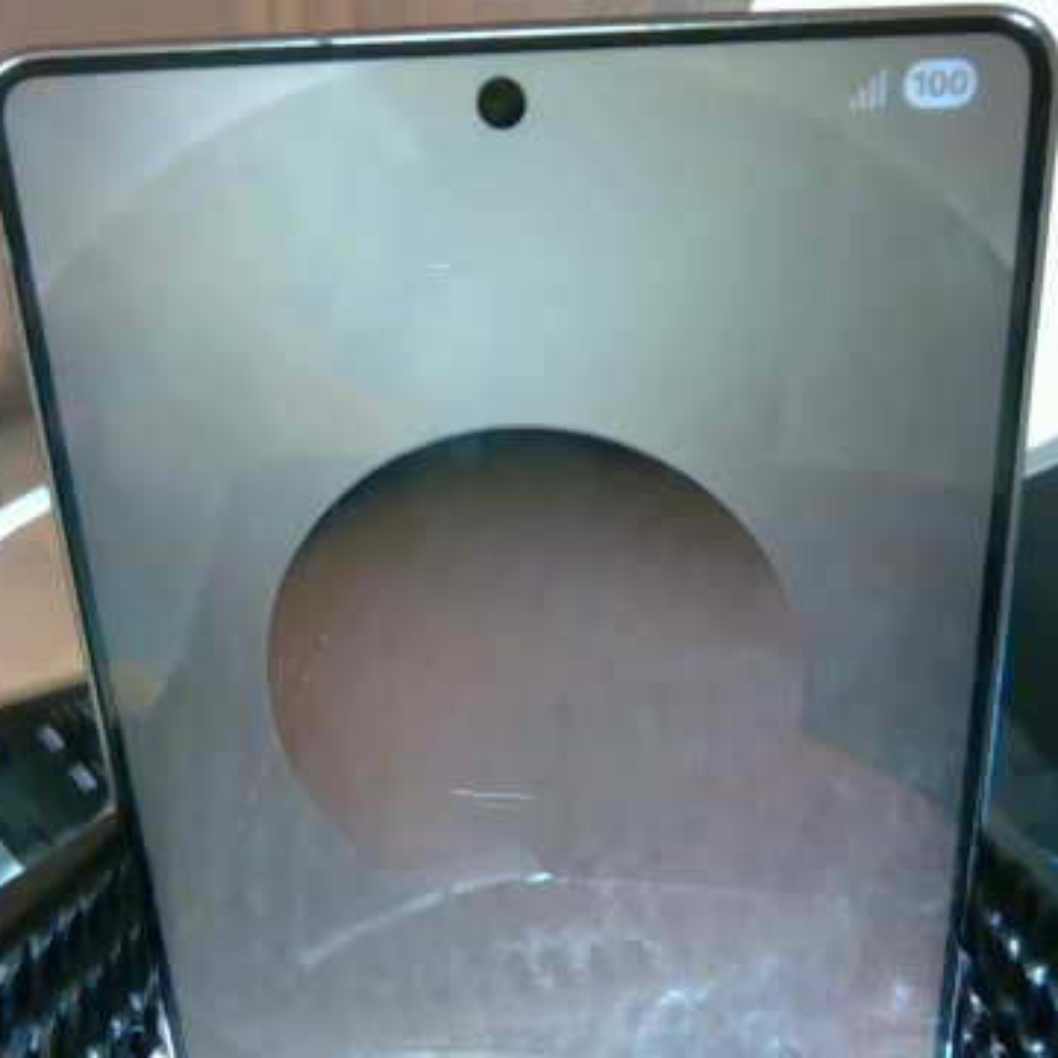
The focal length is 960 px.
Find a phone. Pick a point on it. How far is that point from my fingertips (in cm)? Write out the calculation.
Where the fingertips would meet: at (564, 869), depth ≈ 9.5 cm
Phone: at (530, 310), depth ≈ 7.9 cm
Forward = object depth − fingertip depth = 7.9 − 9.5 = -1.6 cm
Right of the fingertips ≈ -0.3 cm
Down from the fingertips ≈ -5.2 cm
Straight-line distance = √(forward² + right² + down²) = √((-1.6)² + (-0.3)² + (-5.2)²) = 5.4 cm
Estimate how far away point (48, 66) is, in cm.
7.5
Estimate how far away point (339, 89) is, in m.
0.074
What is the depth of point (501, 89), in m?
0.074
